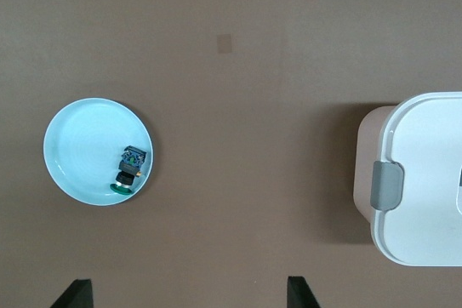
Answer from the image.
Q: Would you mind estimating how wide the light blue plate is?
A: around 184 mm
